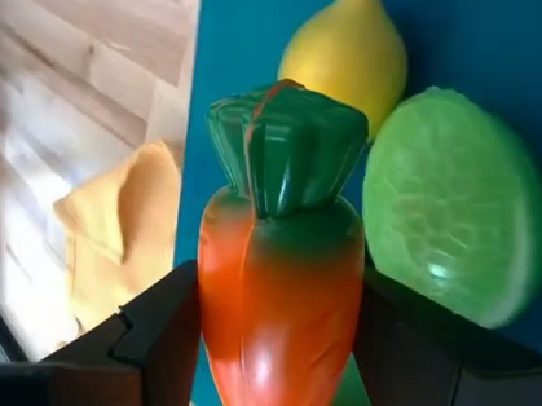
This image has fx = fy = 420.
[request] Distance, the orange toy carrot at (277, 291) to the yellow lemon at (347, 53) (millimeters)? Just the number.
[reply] 89
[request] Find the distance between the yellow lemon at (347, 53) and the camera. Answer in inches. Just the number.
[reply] 5.3
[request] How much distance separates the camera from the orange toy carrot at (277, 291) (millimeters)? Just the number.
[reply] 79
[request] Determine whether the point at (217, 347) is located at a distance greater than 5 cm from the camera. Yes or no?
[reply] Yes
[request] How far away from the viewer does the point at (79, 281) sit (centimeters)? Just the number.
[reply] 37.0
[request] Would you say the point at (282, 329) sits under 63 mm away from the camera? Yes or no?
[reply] No
